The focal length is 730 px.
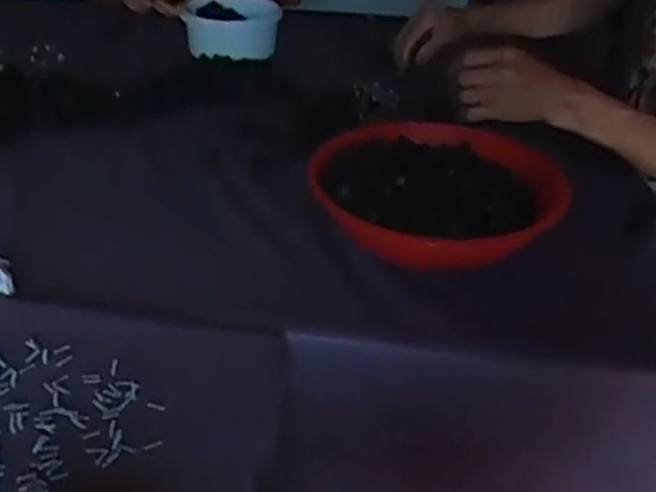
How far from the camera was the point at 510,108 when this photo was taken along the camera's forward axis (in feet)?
2.41

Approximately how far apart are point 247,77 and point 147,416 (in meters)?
0.74

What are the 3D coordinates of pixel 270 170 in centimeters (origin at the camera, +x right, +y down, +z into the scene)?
(-7.3, -9.6, 92.5)

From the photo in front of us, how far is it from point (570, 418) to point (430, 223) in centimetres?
21.0

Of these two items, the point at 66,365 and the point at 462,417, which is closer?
the point at 66,365

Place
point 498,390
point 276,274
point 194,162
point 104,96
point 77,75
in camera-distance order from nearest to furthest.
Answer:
1. point 498,390
2. point 276,274
3. point 194,162
4. point 104,96
5. point 77,75

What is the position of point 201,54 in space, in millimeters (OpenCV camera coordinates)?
(-208, -313, 1183)

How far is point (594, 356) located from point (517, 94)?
360mm

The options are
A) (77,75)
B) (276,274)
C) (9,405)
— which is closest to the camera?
(9,405)

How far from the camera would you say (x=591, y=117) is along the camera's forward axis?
0.70 meters

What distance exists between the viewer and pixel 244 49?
3.773 ft

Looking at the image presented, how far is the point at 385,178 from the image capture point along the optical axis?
0.69 metres

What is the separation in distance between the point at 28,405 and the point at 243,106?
65.5cm

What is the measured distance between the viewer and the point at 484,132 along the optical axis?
2.541ft

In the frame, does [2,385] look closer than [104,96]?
Yes

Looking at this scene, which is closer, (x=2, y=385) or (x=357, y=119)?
(x=2, y=385)

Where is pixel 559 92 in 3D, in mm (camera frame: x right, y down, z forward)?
(217, -145, 694)

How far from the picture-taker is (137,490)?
483 mm

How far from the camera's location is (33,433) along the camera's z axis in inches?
20.10

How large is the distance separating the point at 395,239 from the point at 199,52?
26.56 inches

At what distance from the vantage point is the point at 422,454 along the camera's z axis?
0.70 meters

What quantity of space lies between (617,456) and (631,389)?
7.6 centimetres

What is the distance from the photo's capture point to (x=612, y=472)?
664 mm
